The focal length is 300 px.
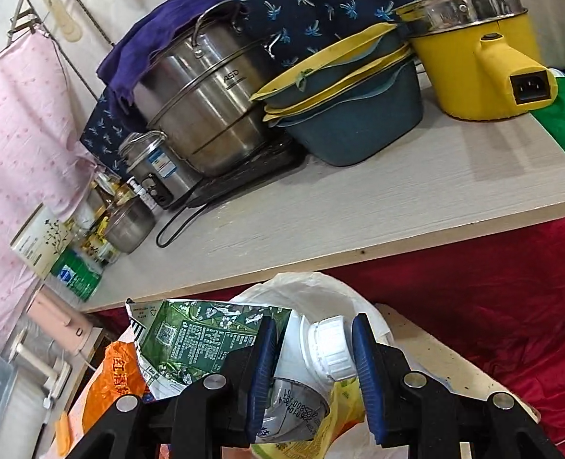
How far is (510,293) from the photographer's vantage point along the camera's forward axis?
354 mm

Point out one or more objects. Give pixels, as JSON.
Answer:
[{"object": "crushed green-and-white carton", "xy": [198, 337]}]

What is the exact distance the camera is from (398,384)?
0.071 meters

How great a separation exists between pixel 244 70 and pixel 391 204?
36.4 cm

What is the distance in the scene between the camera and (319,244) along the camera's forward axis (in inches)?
11.66

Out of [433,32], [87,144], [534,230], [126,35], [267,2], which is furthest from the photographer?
[87,144]

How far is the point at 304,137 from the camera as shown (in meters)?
0.379

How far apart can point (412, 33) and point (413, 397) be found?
383 mm

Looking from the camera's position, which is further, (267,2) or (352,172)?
(267,2)

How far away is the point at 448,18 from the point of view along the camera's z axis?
0.225 m

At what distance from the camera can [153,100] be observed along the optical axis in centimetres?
47.3

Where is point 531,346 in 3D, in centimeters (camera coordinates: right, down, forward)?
(51.7, 23.9, 42.5)

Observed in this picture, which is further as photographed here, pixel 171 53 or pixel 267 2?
pixel 267 2

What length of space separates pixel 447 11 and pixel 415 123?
0.170 meters

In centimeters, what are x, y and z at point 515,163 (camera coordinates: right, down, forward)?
(21.1, -6.7, 20.7)

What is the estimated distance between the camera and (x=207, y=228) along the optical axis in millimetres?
539

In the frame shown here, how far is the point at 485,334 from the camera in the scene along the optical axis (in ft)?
1.511

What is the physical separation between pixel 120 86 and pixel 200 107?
0.150 metres
